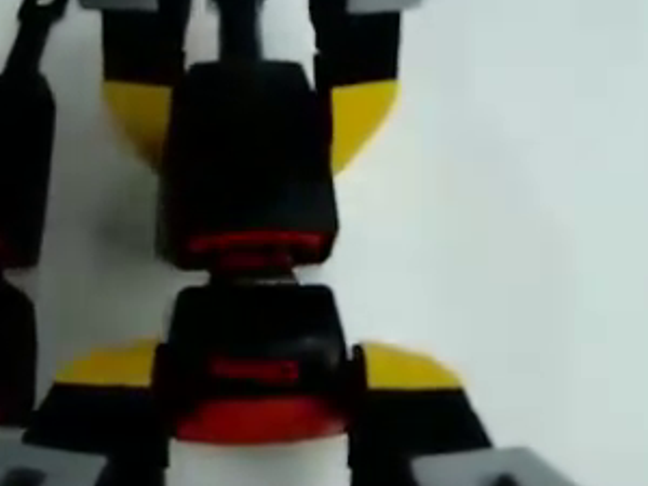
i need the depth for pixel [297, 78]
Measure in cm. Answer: 15.2
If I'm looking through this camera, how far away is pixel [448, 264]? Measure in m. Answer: 0.167
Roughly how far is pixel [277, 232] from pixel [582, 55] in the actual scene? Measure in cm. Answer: 22.4
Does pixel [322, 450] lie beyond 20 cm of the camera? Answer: no
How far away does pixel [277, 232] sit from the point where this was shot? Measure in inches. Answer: 5.0
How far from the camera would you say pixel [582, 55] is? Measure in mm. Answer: 228
